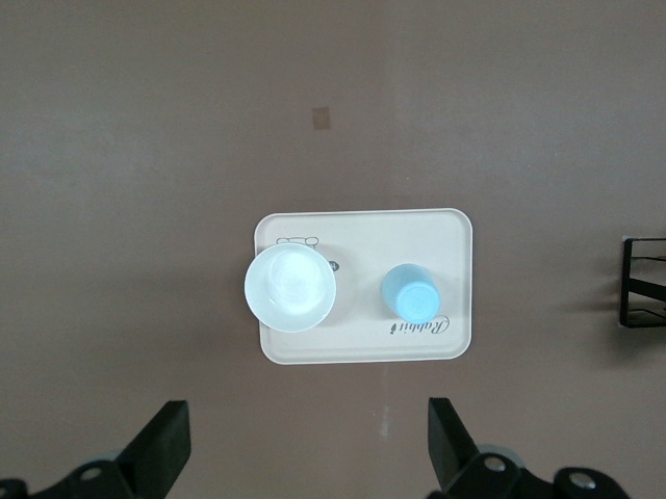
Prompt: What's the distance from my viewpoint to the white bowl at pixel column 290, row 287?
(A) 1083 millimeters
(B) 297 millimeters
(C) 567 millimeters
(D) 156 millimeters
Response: C

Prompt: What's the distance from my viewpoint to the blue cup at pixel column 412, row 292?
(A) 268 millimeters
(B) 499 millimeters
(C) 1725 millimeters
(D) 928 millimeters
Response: B

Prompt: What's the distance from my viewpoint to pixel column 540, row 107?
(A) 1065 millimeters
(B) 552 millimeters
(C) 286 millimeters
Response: B

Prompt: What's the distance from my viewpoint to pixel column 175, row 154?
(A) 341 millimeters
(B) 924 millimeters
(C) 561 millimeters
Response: C

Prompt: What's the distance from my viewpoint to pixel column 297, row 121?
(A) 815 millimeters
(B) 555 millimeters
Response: B

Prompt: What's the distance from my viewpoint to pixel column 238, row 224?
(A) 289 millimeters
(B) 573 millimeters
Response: B

